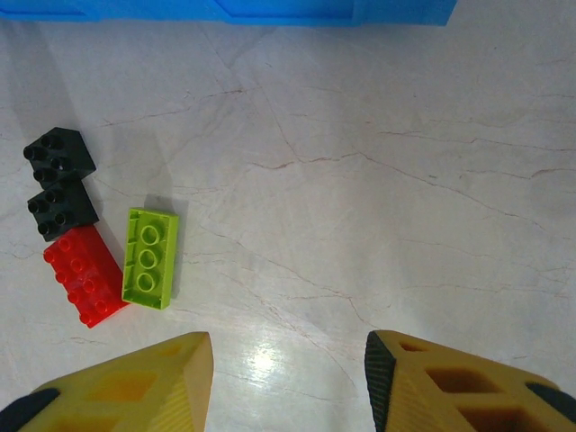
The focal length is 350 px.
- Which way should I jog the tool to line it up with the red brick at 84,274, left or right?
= left
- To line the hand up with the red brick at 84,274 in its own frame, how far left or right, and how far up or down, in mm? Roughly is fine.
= 136 to the left; 67 down
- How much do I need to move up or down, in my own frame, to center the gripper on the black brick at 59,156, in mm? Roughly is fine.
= 6 up
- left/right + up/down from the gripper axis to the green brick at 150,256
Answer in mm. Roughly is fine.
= 91 to the left; 56 down
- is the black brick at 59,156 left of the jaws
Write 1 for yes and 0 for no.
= 1
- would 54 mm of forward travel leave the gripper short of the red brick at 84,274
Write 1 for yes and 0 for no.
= 1
